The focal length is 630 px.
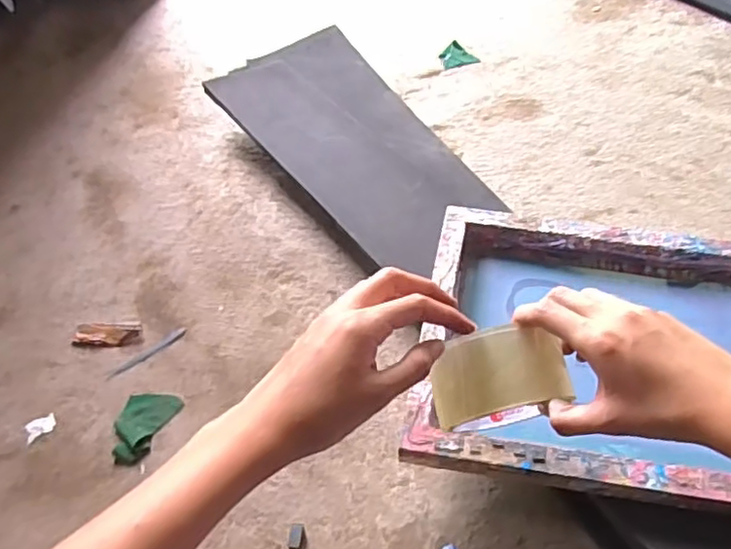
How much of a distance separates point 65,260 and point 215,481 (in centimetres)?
77.7

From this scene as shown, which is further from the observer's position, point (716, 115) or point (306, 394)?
point (716, 115)

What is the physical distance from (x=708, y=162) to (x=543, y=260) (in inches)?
16.54

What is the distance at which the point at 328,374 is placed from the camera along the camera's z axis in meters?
0.323

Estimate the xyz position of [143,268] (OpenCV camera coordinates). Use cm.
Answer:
(-32.0, -1.0, 95.6)

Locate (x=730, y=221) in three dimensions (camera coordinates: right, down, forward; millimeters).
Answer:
(564, -82, 915)

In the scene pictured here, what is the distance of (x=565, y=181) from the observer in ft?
3.264

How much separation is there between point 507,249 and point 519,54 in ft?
1.903

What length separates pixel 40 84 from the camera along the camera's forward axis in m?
1.291

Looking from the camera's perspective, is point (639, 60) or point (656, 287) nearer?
point (656, 287)

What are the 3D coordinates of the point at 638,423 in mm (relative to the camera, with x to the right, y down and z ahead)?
(144, 79, 320)

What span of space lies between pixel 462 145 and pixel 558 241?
0.320 m

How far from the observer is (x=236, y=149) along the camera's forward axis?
42.96 inches

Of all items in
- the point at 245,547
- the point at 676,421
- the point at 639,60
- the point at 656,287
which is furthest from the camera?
the point at 639,60

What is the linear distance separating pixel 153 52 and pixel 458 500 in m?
1.063

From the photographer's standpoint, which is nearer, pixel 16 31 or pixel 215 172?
pixel 215 172

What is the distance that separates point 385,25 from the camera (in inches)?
51.53

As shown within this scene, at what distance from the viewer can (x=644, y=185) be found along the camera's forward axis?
38.38 inches

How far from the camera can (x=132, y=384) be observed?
0.827m

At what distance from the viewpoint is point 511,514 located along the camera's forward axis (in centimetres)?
68.2

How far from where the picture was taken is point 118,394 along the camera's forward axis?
820 millimetres

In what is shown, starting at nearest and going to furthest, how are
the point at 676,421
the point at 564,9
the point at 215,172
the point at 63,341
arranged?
the point at 676,421
the point at 63,341
the point at 215,172
the point at 564,9

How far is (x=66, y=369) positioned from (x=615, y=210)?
80.7cm
